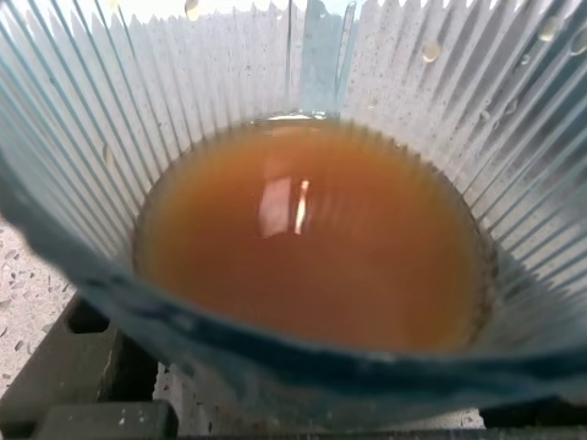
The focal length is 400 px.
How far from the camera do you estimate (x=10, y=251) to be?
14.0 cm

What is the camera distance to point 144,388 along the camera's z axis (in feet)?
0.264

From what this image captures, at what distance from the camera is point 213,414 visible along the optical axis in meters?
0.113

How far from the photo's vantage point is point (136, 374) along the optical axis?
0.077 m

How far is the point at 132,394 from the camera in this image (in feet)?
0.248

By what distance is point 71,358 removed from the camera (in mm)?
70

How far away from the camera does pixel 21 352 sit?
11.9cm

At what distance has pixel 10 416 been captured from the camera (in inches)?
2.36

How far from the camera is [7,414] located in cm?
6.0
